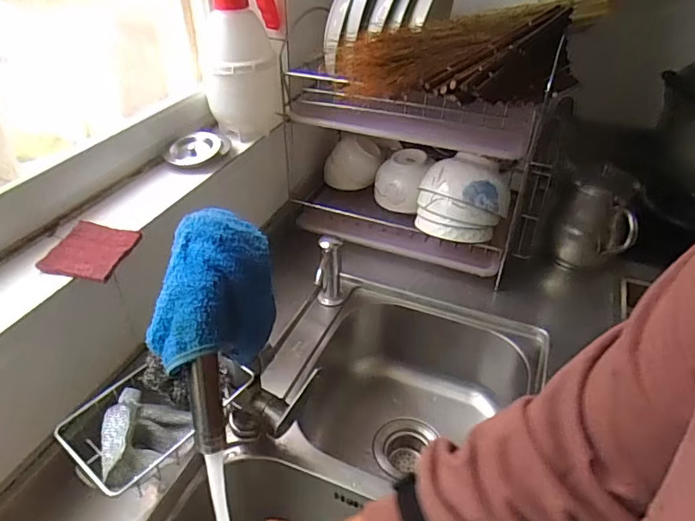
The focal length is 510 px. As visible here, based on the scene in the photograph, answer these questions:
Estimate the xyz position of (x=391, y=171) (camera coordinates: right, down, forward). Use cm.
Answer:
(7.7, -15.9, 91.5)

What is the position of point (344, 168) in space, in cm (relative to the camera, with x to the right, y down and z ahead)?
(-0.6, -17.6, 97.0)

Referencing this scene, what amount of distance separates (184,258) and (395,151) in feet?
2.16

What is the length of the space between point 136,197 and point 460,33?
493mm

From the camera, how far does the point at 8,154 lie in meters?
0.57

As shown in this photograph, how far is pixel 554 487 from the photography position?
347mm

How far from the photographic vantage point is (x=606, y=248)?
0.86m

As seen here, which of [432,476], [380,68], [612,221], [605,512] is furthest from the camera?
[612,221]

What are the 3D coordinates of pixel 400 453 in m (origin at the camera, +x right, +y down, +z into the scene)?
(0.087, 0.320, 0.847)

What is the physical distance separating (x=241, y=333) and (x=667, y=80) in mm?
907

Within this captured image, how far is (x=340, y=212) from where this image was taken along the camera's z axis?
0.88m

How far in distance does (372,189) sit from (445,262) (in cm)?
22.4

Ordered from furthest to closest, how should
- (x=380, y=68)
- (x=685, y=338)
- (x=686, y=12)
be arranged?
1. (x=686, y=12)
2. (x=380, y=68)
3. (x=685, y=338)

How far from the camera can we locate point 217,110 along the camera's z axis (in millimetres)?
784

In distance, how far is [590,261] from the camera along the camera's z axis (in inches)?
34.28

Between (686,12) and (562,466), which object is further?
(686,12)

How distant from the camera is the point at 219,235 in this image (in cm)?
37.8

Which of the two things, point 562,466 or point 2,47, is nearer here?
point 562,466

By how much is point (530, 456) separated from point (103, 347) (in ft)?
1.62

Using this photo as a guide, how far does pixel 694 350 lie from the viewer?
0.27 m

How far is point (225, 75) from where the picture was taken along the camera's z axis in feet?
2.39

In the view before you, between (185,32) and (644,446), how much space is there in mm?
804

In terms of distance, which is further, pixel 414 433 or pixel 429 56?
pixel 414 433
